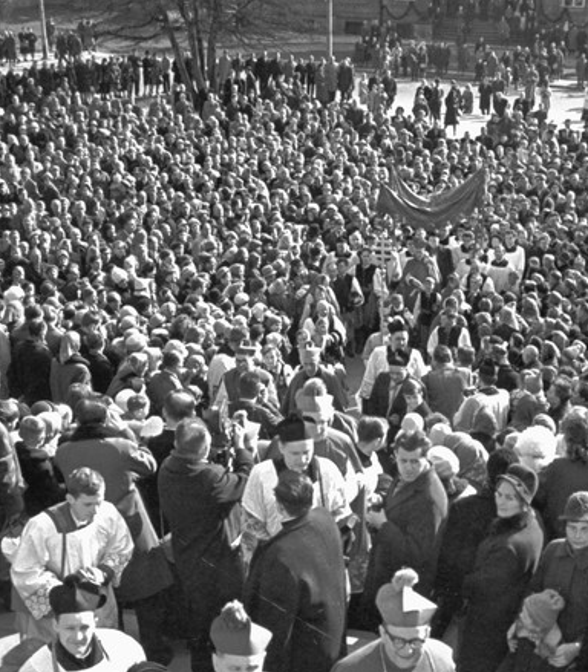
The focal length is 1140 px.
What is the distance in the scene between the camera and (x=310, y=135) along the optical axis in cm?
2370

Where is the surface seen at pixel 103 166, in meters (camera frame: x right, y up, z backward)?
(-3.16, 2.82, -19.59)

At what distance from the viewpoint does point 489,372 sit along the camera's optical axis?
31.5 ft

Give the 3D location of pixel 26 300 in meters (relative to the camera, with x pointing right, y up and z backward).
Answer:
(-2.73, 0.35, -12.03)

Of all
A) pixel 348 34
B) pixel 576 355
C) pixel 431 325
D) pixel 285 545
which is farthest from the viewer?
pixel 348 34

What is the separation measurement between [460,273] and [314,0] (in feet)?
128

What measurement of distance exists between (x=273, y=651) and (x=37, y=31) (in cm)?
4982

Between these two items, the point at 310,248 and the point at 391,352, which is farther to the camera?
the point at 310,248

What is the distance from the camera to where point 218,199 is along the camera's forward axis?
59.8 ft

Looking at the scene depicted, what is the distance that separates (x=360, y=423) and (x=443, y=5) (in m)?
44.1

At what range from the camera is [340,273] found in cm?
1563

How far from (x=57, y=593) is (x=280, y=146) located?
18.1 meters

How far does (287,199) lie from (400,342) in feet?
30.7

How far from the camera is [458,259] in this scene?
16.3 metres

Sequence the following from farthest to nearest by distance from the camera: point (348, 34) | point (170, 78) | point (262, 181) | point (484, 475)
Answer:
point (348, 34) → point (170, 78) → point (262, 181) → point (484, 475)

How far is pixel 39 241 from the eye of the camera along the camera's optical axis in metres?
15.0

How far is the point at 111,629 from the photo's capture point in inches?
214

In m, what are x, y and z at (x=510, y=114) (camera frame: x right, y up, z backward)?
(5.48, 5.61, -28.89)

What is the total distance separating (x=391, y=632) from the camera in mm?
4659

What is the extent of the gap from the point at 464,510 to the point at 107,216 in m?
11.8

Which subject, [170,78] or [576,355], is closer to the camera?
[576,355]

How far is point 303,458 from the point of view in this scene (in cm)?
602

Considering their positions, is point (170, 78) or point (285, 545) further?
point (170, 78)
